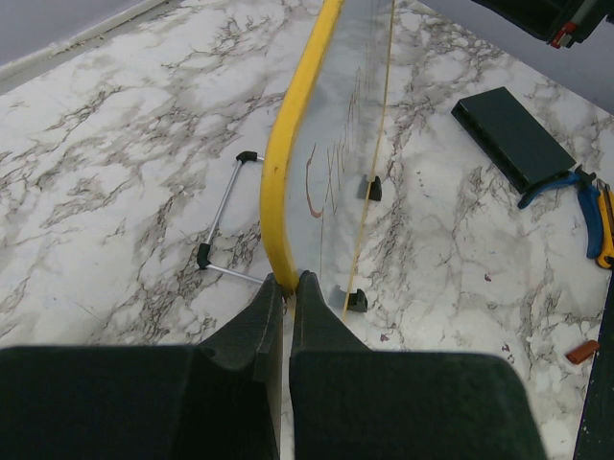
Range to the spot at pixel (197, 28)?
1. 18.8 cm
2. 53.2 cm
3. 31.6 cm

2

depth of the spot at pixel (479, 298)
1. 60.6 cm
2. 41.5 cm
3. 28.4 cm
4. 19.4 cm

2

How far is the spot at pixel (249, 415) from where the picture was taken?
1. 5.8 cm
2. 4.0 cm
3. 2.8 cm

1

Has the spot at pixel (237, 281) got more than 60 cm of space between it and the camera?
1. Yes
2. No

2

